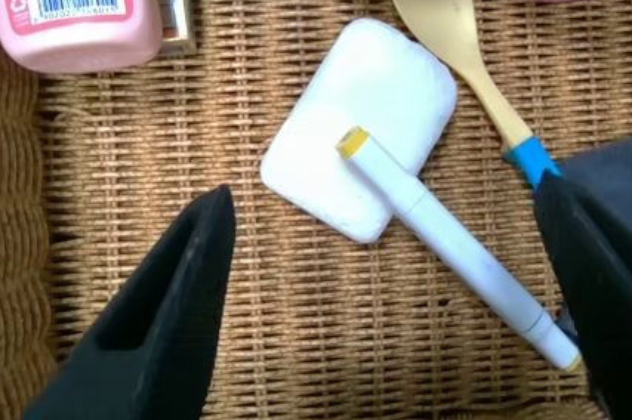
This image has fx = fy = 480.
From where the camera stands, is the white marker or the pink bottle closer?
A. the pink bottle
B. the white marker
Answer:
A
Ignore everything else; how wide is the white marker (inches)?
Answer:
0.6 inches.
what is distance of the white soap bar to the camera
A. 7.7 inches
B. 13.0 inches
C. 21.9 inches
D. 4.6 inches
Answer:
A
